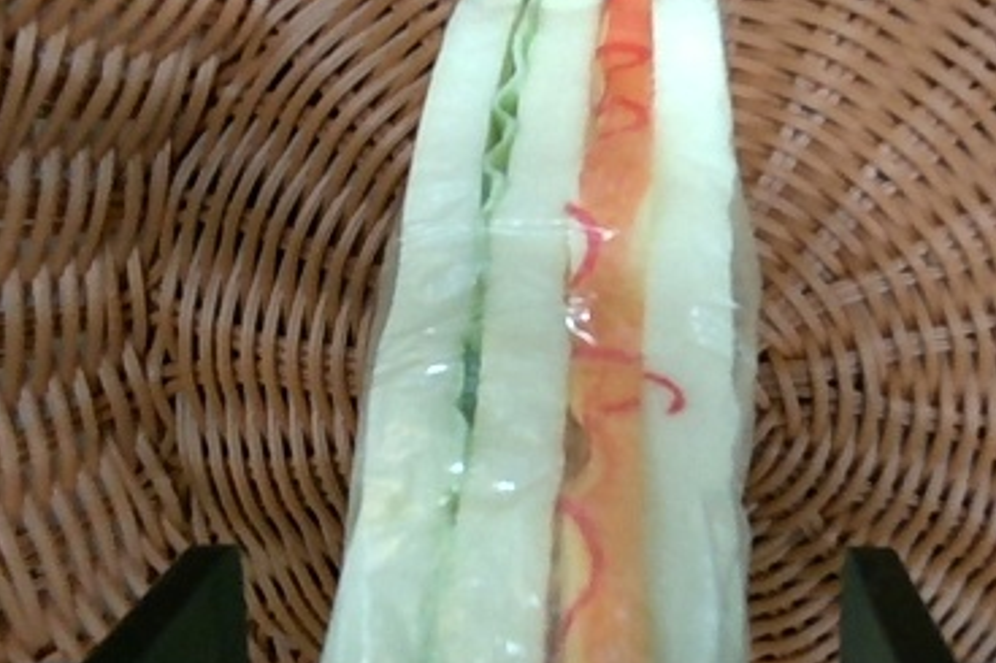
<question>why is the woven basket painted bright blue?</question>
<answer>the woven basket isn't blue, it's a brown wicker colour.</answer>
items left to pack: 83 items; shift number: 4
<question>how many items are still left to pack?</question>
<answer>there are 83 items left to pack.</answer>
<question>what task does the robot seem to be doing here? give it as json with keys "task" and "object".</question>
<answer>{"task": "picking up from or placing into a woven basket", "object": "sandwich"}</answer>
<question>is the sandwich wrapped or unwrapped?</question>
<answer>it's still wrapped in clear plastic.</answer>
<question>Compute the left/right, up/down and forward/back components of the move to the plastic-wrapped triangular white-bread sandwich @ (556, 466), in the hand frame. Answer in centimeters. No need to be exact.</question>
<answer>right 0, up 3 and back 3</answer>
